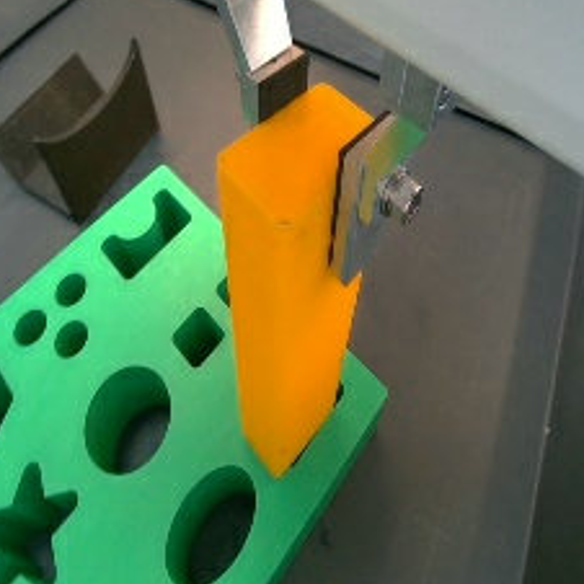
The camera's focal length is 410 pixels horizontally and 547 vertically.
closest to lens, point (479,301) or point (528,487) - Point (528,487).
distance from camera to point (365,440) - 26.2 cm.
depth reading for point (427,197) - 38.2 cm.
